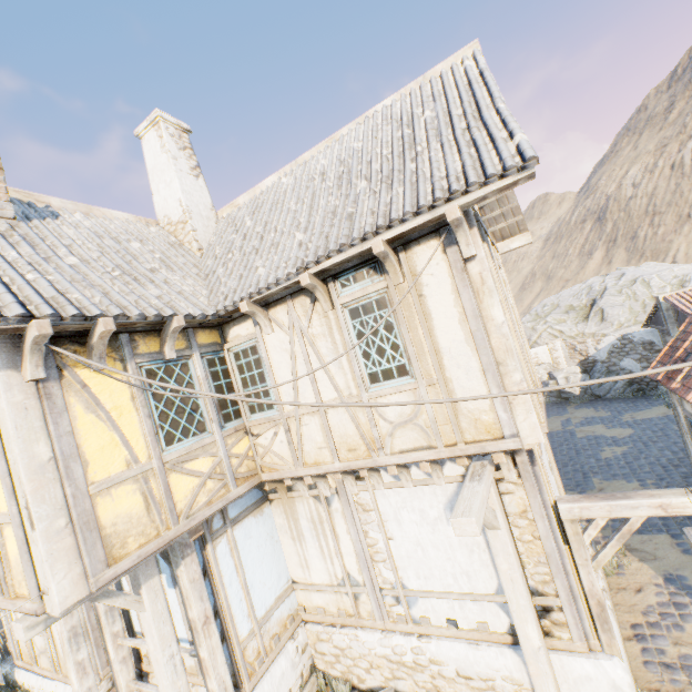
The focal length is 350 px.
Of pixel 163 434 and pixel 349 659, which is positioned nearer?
pixel 163 434

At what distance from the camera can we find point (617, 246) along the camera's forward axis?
5052cm

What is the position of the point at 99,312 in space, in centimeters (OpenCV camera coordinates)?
(-294, -41, 422)

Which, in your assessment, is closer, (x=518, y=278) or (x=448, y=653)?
(x=448, y=653)

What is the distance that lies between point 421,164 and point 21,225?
5.96 m

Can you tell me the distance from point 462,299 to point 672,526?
8203 mm

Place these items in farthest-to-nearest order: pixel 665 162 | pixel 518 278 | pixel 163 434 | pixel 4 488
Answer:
pixel 518 278 > pixel 665 162 > pixel 163 434 > pixel 4 488

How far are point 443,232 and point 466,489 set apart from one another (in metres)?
3.15

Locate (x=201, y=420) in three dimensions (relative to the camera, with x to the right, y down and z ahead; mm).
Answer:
(-2293, 1181, 5613)

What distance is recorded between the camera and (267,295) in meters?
5.50

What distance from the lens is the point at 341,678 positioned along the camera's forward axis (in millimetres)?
6470

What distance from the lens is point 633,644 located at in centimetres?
568

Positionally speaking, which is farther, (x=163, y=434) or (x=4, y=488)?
(x=163, y=434)

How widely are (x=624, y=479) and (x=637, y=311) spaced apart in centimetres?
1439

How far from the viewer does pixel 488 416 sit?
447cm

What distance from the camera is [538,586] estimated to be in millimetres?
4970

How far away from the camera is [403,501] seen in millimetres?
5775

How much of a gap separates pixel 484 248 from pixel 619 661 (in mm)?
5531

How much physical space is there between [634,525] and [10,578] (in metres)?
7.40

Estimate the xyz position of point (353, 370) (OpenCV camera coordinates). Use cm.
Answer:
(10, 37, 528)

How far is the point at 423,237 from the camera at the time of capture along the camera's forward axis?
460cm

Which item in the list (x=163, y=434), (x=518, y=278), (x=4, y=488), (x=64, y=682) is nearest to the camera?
(x=4, y=488)

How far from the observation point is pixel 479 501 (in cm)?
390
